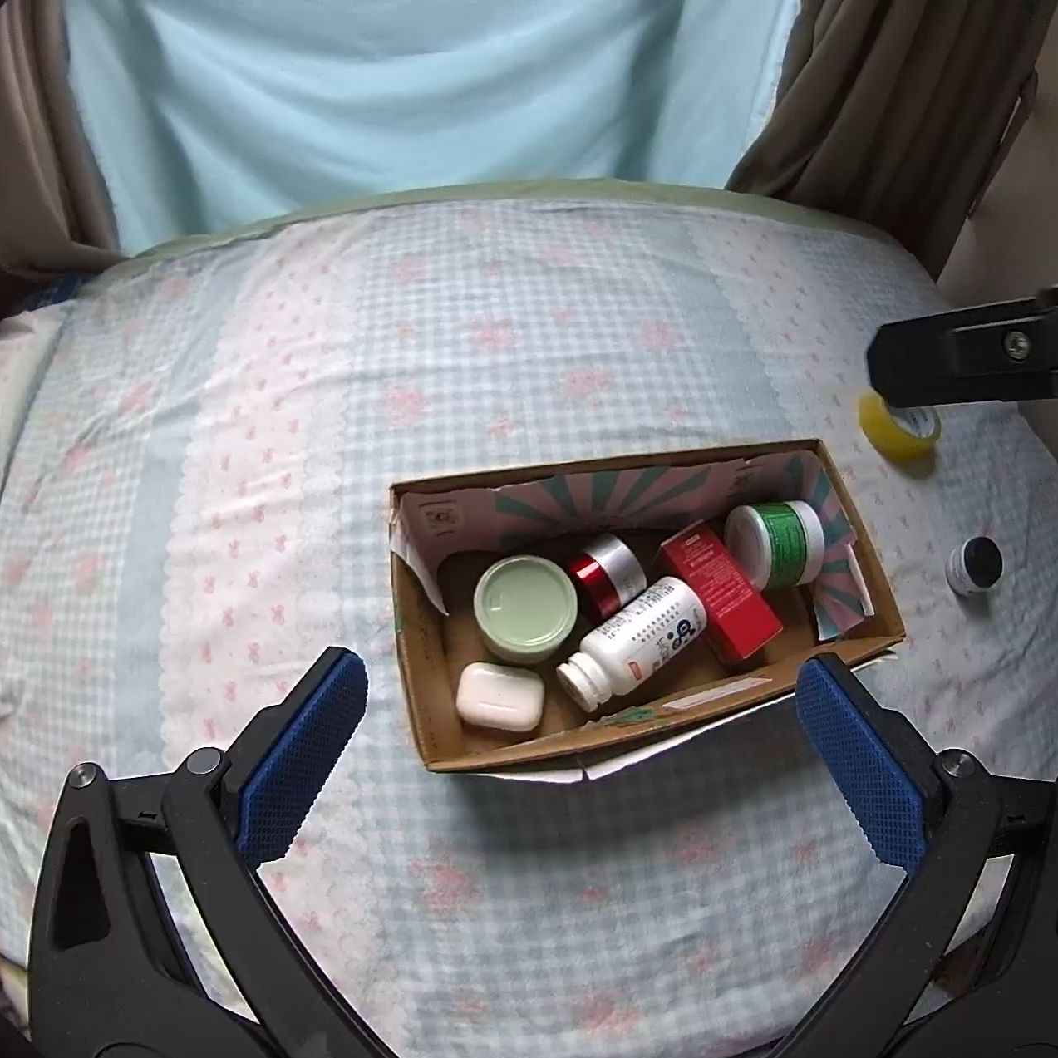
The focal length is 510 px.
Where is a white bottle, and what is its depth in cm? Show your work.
Position in the image: (617, 654)
Edges: (569, 692), (697, 596)
Apparent span = √((697 - 569)² + (692 - 596)²) = 160 px
True span ≈ 11.0 cm
Depth = focal length × true span / apparent span = 510 × 11.0 / 160 = 35.1 cm
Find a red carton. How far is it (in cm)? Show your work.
Position in the image: (742, 624)
Edges: (672, 536), (757, 650)
Apparent span = √((757 - 672)² + (650 - 536)²) = 142 px
True span ≈ 10.6 cm
Depth = focal length × true span / apparent span = 510 × 10.6 / 142 = 38.1 cm
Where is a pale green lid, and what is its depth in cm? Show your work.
Position in the image: (525, 605)
Edges: (509, 557), (543, 659)
Apparent span = √((543 - 509)² + (659 - 557)²) = 108 px
True span ≈ 7.4 cm
Depth = focal length × true span / apparent span = 510 × 7.4 / 108 = 34.9 cm
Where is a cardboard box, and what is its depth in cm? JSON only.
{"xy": [451, 527], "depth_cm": 35.3}
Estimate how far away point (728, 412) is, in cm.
48.6
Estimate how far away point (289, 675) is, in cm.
32.6
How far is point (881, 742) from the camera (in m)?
0.072
